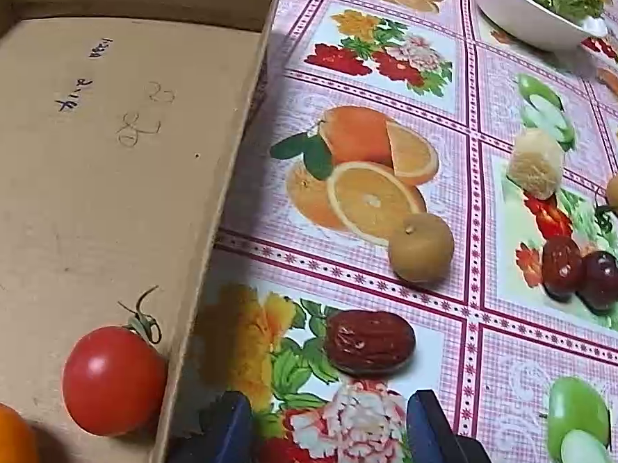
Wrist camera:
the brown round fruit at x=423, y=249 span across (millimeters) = 26
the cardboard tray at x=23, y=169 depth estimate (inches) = 6
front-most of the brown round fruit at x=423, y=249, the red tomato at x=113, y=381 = red tomato
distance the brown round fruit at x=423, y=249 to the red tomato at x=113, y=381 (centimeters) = 12
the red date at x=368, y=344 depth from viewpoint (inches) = 5
